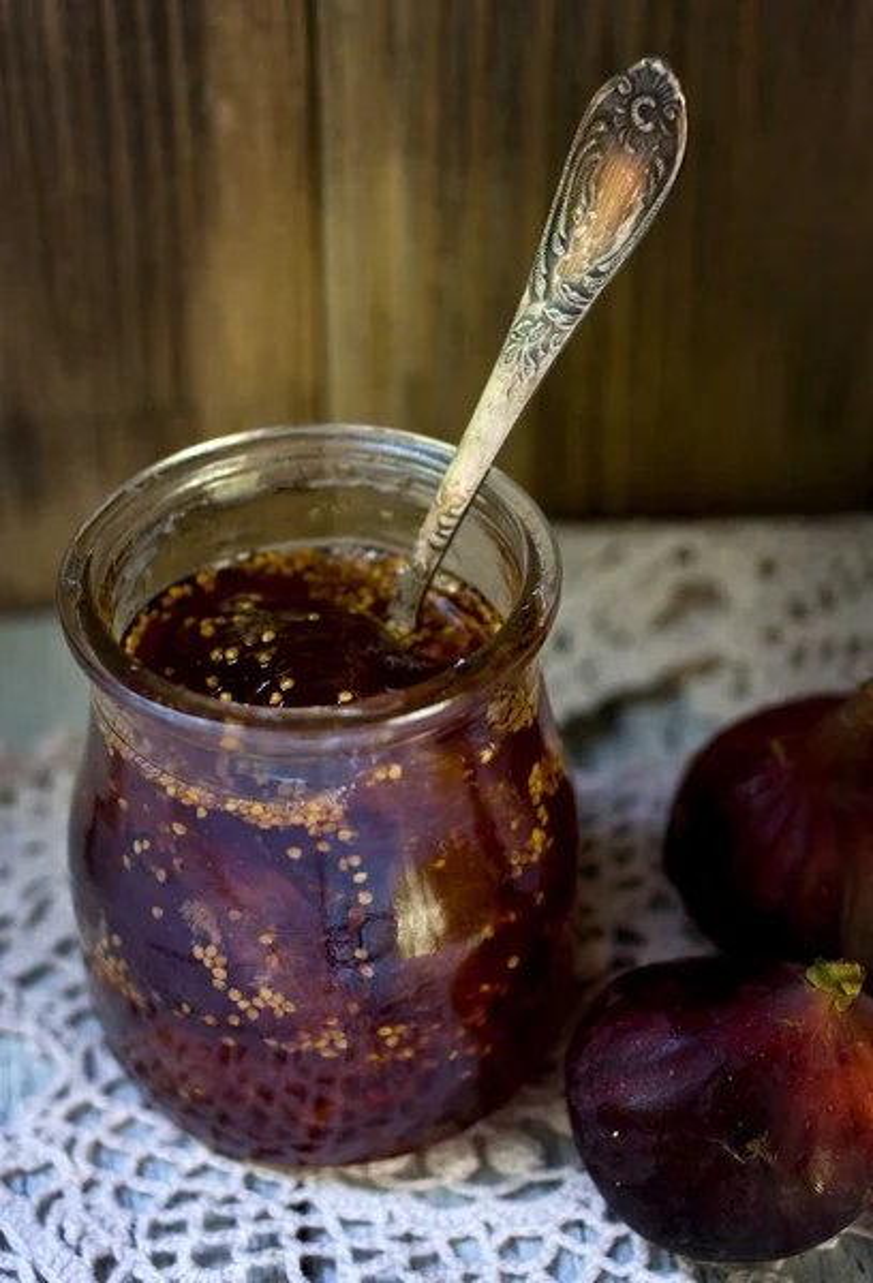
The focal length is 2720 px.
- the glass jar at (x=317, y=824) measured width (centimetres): 7.1
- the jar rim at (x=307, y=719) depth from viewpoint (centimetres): 36.5
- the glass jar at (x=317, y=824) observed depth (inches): 14.7
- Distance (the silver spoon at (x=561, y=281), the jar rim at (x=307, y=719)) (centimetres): 6.9
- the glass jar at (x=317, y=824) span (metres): 0.104
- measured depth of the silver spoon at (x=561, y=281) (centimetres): 37.1
